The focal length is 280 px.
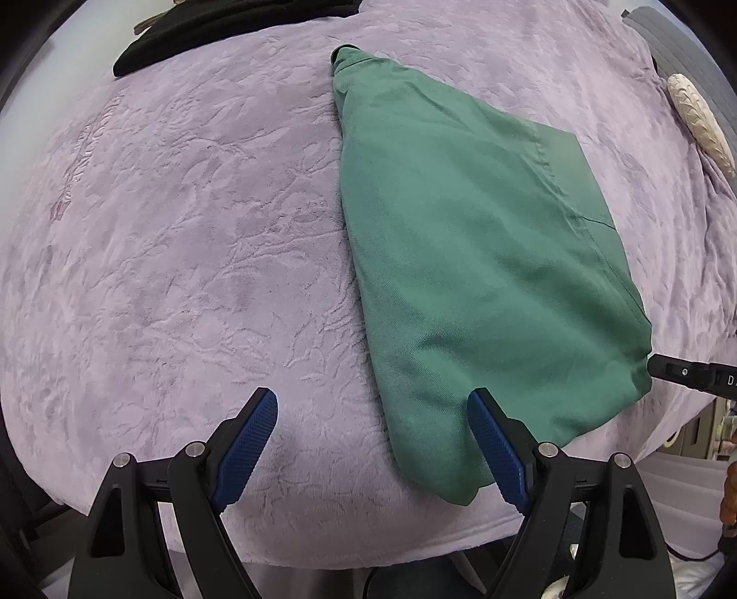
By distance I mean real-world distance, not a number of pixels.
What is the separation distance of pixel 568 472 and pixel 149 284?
274mm

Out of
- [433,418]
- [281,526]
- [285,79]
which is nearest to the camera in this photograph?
[433,418]

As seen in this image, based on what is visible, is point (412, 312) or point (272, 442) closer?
point (412, 312)

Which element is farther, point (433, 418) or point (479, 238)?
point (479, 238)

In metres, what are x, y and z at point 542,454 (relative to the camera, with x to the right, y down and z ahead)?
(0.052, 0.043, 0.067)

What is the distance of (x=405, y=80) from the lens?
0.593 feet

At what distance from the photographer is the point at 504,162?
17.3 centimetres

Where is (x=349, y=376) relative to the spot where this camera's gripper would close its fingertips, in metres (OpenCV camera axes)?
(-0.013, 0.006, 0.049)

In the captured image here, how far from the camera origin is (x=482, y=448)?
0.099 meters

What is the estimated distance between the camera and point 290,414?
17.0 cm

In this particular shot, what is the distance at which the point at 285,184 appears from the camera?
203 millimetres

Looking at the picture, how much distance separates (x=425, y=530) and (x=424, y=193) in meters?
0.225

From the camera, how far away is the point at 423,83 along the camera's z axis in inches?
7.29

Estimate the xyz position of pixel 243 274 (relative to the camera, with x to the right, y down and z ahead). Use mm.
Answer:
(-91, -28, 187)

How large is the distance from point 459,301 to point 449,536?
0.562 ft

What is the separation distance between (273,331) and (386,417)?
92 mm

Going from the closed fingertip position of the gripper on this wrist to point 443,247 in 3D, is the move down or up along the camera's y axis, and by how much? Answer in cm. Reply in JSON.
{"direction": "up", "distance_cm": 7.0}

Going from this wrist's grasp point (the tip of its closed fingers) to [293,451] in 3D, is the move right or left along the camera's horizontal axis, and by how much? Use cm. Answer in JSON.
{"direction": "left", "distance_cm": 5.0}

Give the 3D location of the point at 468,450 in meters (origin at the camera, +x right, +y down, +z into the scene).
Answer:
(0.048, 0.067, 0.122)

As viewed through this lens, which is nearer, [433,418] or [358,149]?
[433,418]

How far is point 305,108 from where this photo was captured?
0.221 metres

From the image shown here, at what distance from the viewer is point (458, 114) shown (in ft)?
0.607

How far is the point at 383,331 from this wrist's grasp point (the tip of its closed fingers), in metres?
0.029

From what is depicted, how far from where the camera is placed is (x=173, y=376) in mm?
170

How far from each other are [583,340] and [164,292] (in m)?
0.323

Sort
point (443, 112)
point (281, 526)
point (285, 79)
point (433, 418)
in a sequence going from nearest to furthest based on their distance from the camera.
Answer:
1. point (433, 418)
2. point (281, 526)
3. point (443, 112)
4. point (285, 79)

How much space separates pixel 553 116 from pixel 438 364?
0.393 meters
